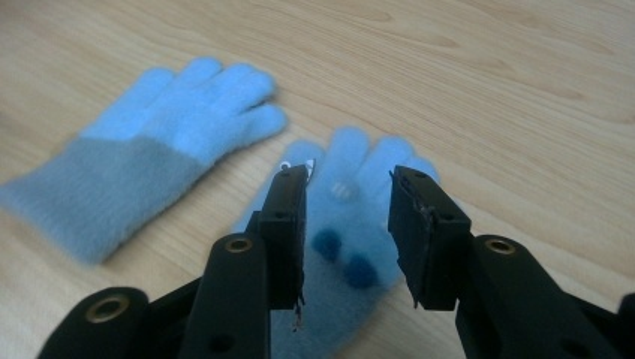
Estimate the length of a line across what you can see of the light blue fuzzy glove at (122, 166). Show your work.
Actual size ≈ 12.4 cm
Endpoints: (40, 227), (256, 69)
Size in the image = √((256 - 40)² + (227 - 69)²) = 268 px
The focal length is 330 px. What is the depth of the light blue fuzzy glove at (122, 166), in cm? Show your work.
Depth = focal length · actual size / size in the image = 330 · 12.4 / 268 = 15.3 cm
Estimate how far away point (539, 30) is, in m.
0.24
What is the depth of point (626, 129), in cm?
19.2
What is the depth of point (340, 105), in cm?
19.0
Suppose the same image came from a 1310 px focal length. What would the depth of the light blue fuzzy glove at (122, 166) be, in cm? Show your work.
Depth = focal length · actual size / size in the image = 1310 · 12.4 / 268 = 60.6 cm
